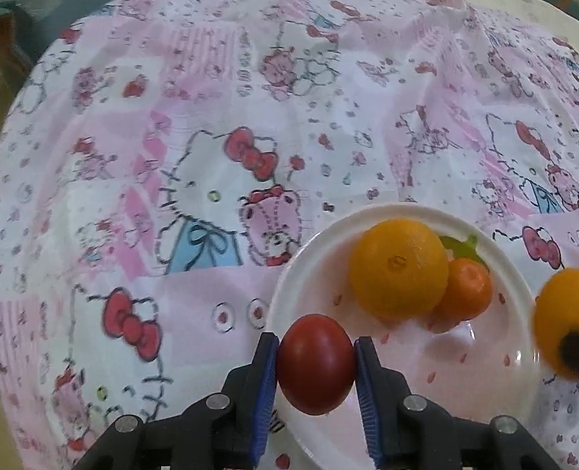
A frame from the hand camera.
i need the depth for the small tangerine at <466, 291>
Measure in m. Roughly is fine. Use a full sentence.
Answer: In camera coordinates, the small tangerine at <466, 291> has a depth of 0.17 m.
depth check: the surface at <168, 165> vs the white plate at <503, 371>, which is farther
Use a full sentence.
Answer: Checking the surface at <168, 165> against the white plate at <503, 371>, the farther from the camera turns out to be the surface at <168, 165>.
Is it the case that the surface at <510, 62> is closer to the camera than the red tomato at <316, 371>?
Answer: Nope
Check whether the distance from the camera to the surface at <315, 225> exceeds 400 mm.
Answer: Nope
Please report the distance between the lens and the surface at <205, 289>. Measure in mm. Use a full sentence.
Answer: In camera coordinates, the surface at <205, 289> has a depth of 188 mm.
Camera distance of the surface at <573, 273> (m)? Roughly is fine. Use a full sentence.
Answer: From the viewpoint of this photo, the surface at <573, 273> is 0.11 m away.
